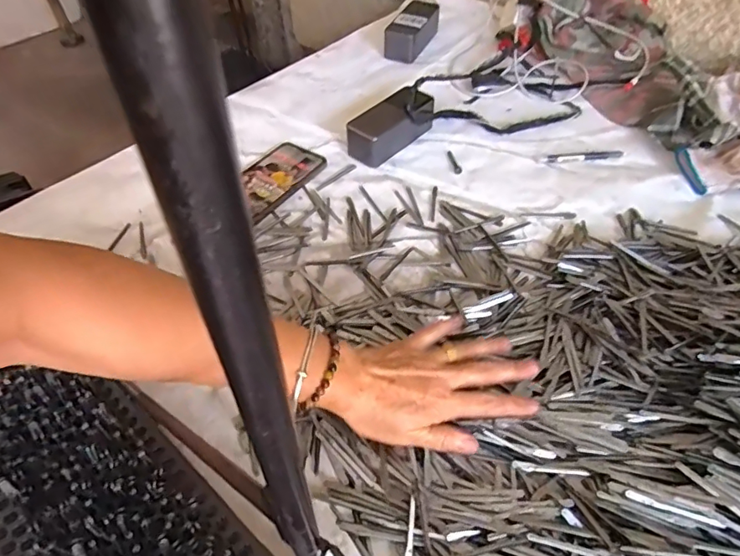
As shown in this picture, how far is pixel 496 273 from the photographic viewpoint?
53.8 centimetres

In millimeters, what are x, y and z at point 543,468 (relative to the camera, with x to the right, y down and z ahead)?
(138, 152, 397)

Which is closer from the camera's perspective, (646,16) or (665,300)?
(665,300)

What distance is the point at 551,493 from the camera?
38.4 cm

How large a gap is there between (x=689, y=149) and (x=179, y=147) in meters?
0.744

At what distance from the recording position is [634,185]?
2.081 ft

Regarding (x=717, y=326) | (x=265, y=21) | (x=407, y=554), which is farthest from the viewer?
(x=265, y=21)

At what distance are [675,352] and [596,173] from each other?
291 millimetres

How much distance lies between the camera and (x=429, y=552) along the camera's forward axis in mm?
359

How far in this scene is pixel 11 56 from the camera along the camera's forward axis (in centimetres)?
200.1

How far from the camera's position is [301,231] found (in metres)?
0.571

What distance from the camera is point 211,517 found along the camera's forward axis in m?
0.320

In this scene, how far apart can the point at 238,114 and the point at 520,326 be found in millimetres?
496

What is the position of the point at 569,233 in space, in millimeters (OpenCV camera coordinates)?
(233, -52, 580)

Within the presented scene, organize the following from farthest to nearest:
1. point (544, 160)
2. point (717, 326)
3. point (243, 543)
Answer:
point (544, 160) → point (717, 326) → point (243, 543)

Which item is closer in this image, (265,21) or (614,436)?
(614,436)

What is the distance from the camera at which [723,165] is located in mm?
629

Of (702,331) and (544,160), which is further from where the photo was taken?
(544,160)

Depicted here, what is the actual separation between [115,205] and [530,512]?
1.726ft

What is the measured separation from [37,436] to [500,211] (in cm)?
50.2

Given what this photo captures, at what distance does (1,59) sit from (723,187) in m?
2.478

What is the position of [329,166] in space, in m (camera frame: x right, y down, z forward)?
(-0.054, -0.147, 0.656)

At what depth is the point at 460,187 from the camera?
0.637 meters
